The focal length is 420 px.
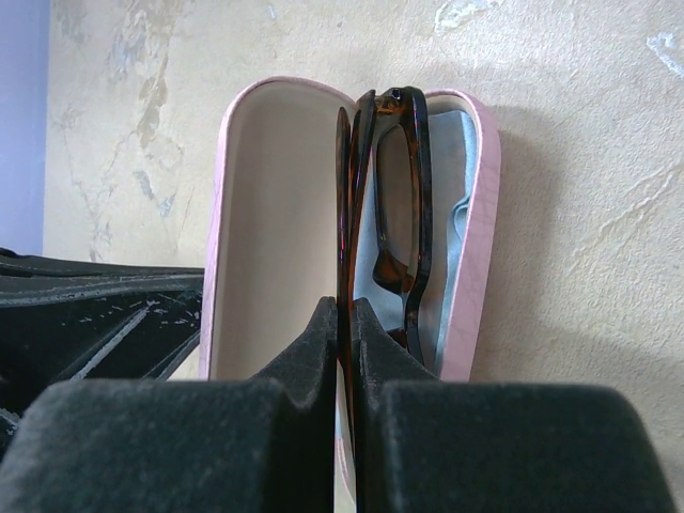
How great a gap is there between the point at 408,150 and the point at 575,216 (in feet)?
0.187

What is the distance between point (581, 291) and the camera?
0.434ft

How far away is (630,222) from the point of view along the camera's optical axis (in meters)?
0.123

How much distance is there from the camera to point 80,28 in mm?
415

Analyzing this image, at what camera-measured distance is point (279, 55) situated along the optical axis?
220 millimetres

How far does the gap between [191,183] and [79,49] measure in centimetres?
26.8

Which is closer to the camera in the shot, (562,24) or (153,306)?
(562,24)

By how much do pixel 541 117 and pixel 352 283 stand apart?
0.083 meters

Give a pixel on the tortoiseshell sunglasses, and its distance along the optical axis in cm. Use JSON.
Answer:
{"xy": [418, 181], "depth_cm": 13.4}

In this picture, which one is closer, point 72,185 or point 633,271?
point 633,271

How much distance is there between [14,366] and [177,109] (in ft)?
0.696

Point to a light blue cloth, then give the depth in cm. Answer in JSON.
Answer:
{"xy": [456, 214], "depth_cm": 14.1}

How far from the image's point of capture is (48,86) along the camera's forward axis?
0.496 m

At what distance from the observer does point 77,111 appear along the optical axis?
0.434 m

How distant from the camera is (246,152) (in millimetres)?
143

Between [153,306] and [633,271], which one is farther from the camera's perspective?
[153,306]

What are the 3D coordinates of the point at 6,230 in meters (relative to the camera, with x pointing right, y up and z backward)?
(-0.442, 0.041, -0.536)

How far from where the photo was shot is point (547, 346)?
14.0 cm

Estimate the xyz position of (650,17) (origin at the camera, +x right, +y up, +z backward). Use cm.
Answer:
(8.5, 6.9, -11.7)
